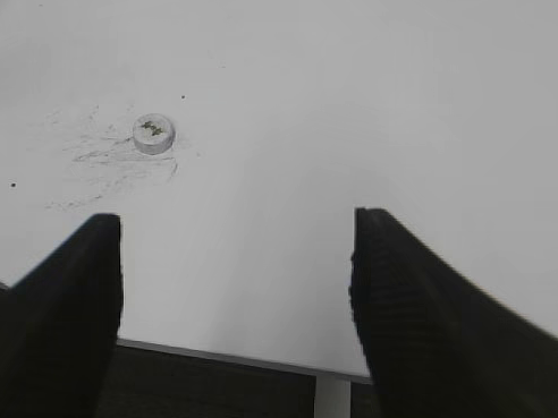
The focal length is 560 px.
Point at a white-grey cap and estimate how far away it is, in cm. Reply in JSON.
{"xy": [154, 133], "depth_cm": 40.4}
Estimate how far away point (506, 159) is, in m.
0.42
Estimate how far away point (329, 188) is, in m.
0.40
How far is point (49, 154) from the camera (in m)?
0.40
